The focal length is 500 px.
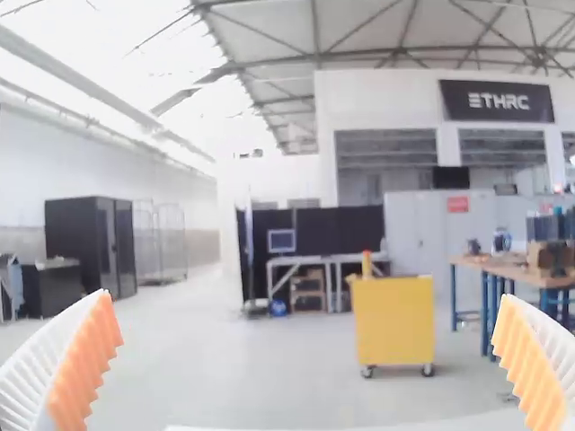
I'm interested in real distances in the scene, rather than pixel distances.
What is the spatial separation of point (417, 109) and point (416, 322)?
179.62 inches

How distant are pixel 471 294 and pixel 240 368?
3686 millimetres

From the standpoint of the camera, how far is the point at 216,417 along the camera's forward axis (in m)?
3.55

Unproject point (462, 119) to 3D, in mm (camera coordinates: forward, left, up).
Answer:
(7686, -2510, 1722)

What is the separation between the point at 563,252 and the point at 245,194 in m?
6.68

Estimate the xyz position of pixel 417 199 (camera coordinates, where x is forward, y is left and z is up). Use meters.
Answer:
(7.669, -1.690, 0.387)

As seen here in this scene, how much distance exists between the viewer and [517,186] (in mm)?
7731

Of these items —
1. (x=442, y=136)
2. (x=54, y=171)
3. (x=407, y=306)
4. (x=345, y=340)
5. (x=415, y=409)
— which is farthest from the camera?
(x=442, y=136)

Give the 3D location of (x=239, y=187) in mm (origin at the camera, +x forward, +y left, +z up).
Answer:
(9088, 1298, 686)

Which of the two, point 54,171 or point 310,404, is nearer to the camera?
point 310,404

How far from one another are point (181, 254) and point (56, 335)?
35.535 feet

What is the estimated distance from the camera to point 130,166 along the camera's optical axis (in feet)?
30.08

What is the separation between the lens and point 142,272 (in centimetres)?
922.3

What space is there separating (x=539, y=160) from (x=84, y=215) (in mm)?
7720

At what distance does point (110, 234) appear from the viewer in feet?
25.83

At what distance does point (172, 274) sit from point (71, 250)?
3.17m

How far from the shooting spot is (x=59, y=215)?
282.61 inches

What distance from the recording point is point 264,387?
4316 mm

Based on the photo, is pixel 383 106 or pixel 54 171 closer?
pixel 54 171

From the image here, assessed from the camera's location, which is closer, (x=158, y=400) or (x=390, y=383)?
(x=158, y=400)

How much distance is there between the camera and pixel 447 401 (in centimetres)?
370.9

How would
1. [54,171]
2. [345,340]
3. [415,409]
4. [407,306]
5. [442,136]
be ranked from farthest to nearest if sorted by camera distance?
[442,136]
[54,171]
[345,340]
[407,306]
[415,409]

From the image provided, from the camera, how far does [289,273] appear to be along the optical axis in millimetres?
7786
